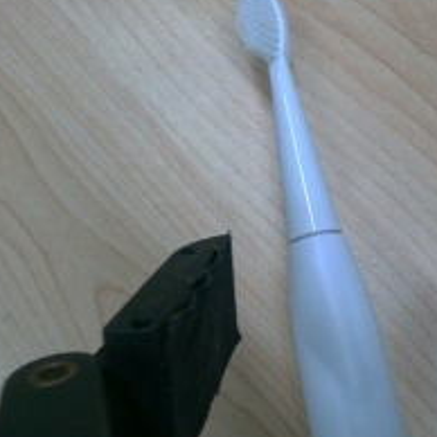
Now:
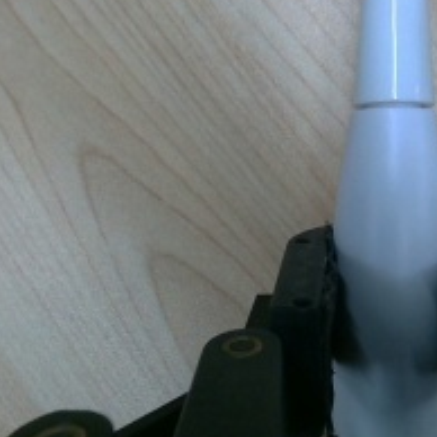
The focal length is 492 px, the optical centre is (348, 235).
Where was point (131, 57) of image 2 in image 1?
[139, 215]
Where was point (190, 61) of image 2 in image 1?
[183, 214]
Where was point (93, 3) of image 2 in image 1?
[111, 180]
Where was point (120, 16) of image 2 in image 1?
[131, 187]
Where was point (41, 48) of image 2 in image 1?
[69, 214]
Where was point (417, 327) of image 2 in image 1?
[372, 389]
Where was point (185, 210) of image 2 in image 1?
hidden
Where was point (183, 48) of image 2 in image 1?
[178, 205]
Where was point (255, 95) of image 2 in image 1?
[233, 234]
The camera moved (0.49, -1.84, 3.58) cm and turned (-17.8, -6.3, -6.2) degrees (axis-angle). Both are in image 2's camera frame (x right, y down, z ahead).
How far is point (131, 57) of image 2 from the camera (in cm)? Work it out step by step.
Same point in image 1: (139, 215)
Lens distortion: small
Without the rotation = (139, 215) rotated by (17.8, 6.3, 6.2) degrees = (200, 38)
Disparity in x = 200 - 131 = 69 px
Pixels from centre = 200 - 348 = -148 px
Depth = (focal length · move right - pixels from centre · move ahead) / disparity = (492 · 0.49 - (-148) · 3.58) / 69 = (241.08 - (-529.84)) / 69 = 770.92 / 69 = 11.2 cm
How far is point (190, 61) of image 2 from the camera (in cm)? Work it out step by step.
Same point in image 1: (183, 214)
Lens distortion: small
Without the rotation = (183, 214) rotated by (17.8, 6.3, 6.2) degrees = (244, 41)
Disparity in x = 244 - 190 = 54 px
Pixels from centre = 244 - 348 = -104 px
Depth = (focal length · move right - pixels from centre · move ahead) / disparity = (492 · 0.49 - (-104) · 3.58) / 54 = (241.08 - (-372.32)) / 54 = 613.4 / 54 = 11.4 cm
